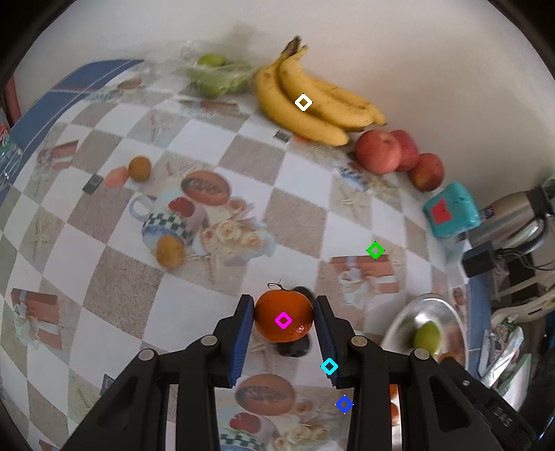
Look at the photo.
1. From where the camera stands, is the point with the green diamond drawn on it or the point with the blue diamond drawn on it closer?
the point with the blue diamond drawn on it
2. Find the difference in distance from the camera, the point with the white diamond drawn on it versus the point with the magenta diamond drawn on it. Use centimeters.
approx. 13.1 cm
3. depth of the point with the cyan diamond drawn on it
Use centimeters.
approx. 7.3 cm
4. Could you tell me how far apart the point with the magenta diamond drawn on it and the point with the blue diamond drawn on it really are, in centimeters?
approx. 14.1 cm
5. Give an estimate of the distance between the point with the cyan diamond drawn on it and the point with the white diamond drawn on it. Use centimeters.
approx. 29.1 cm
